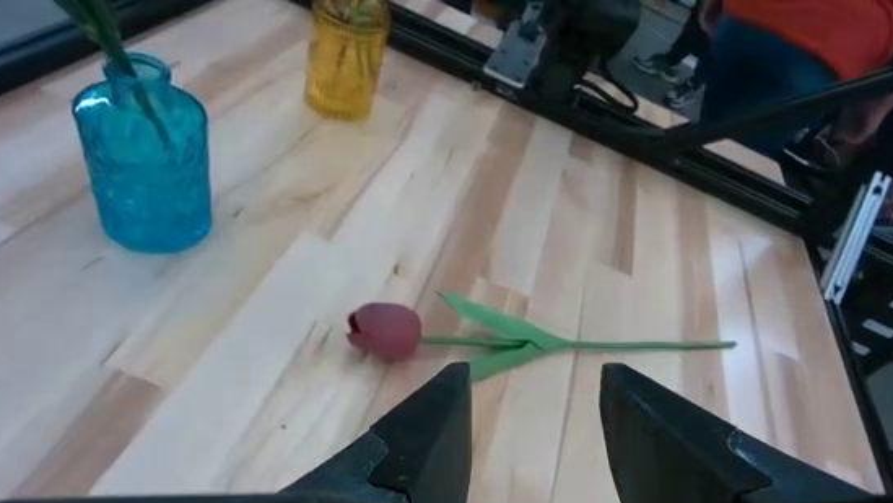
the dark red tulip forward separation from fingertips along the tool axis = 0.197 m
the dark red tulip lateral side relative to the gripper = left
